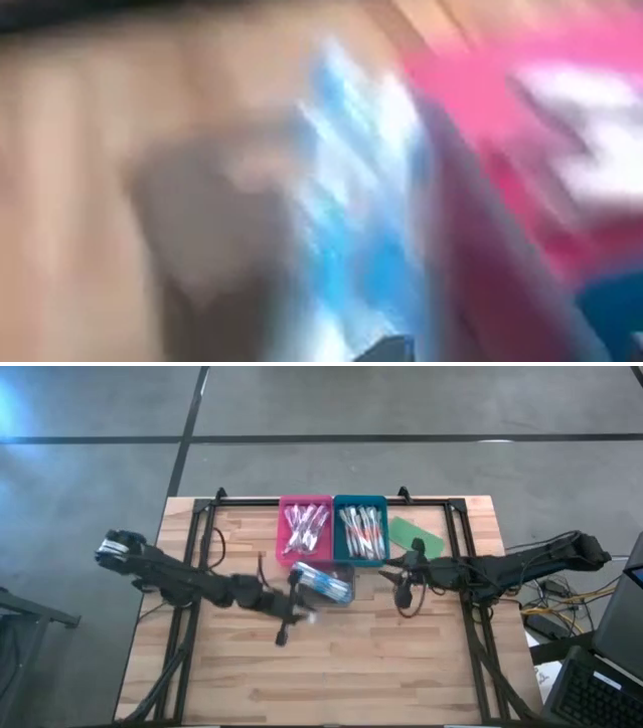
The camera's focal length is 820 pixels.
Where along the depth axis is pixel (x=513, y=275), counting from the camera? 12.3 in
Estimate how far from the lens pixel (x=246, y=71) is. 22.7 in
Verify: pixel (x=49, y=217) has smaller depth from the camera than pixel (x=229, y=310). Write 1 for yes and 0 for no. 0
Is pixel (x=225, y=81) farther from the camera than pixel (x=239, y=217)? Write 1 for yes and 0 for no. 1
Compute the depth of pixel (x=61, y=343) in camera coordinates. 15.5 in
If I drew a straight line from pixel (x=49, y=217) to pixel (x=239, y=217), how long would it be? 5.3 in
